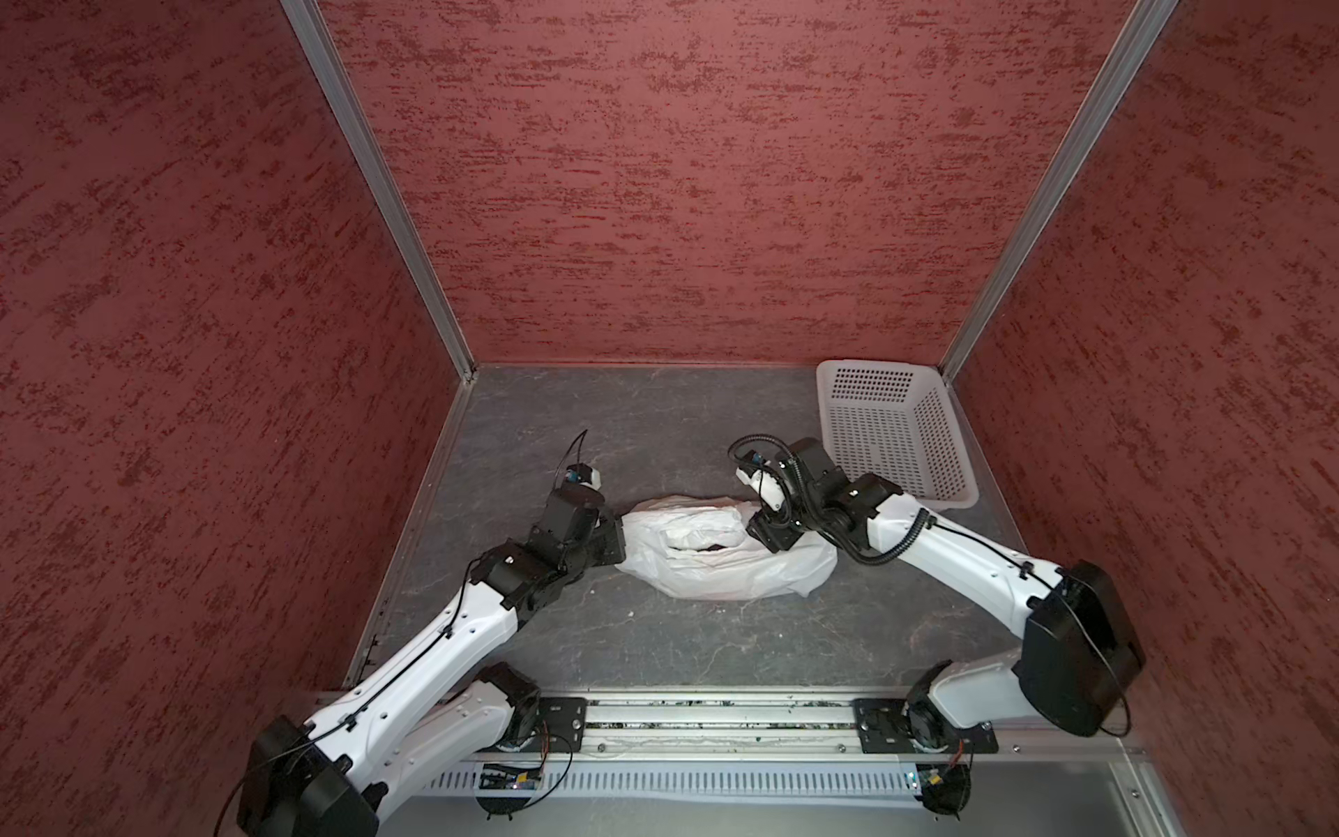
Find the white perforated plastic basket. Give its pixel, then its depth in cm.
(902, 416), 114.4 cm
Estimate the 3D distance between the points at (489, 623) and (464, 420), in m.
0.741
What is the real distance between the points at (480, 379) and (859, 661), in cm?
100.4
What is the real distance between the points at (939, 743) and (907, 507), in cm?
35.6
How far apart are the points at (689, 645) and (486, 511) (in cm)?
46.6
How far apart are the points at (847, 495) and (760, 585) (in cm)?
26.7
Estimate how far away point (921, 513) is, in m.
0.516
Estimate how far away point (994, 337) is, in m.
1.117
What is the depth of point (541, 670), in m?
0.805
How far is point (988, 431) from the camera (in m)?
1.137
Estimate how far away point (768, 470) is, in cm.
76.3
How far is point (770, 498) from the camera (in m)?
0.762
